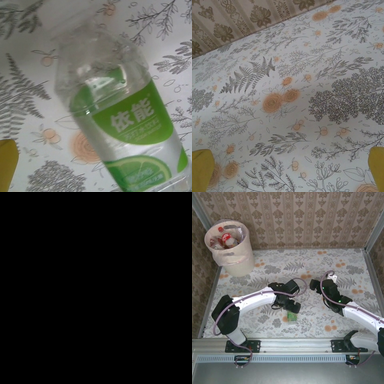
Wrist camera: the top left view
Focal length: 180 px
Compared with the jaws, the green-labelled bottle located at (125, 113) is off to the right.
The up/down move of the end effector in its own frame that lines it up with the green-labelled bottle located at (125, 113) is one centimetre up.
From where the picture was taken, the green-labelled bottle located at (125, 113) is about ten centimetres away.
